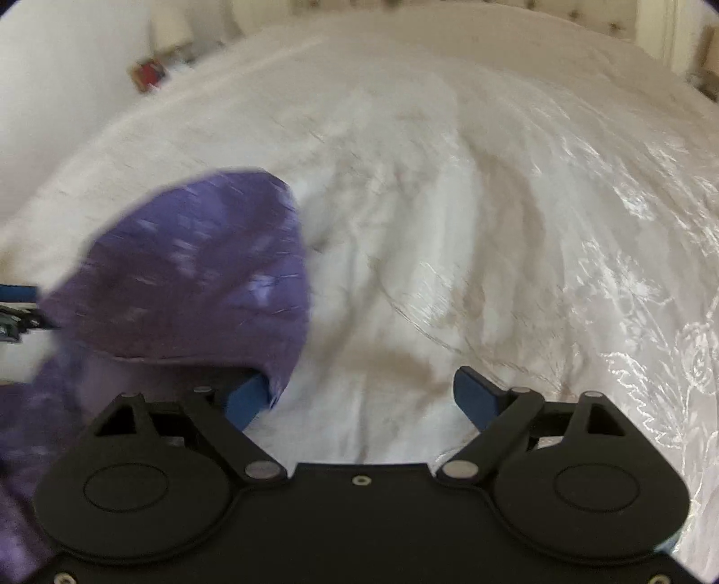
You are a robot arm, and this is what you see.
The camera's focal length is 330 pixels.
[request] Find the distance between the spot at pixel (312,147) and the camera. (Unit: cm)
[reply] I'd say 30.2 cm.
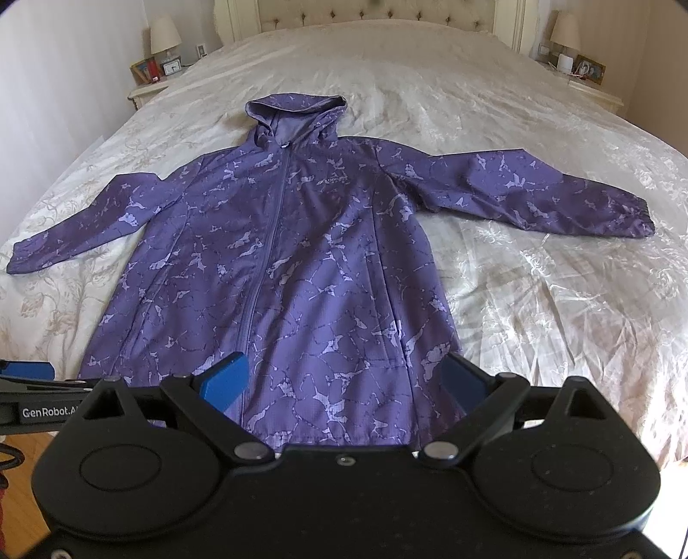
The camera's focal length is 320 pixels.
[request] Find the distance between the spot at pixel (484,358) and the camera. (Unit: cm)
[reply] I'd say 27.5 cm.
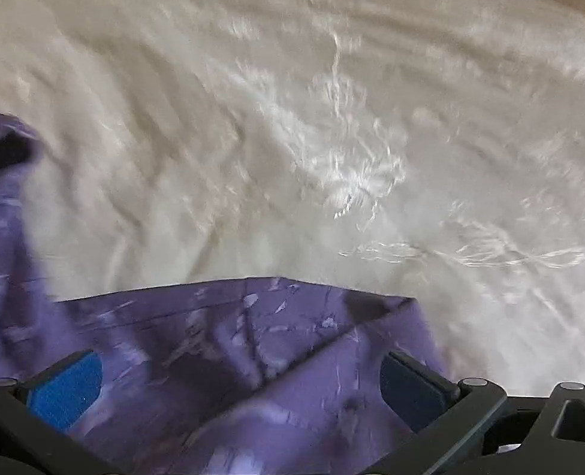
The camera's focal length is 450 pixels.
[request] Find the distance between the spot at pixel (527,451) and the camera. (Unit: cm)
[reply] I'd say 6.5 cm.
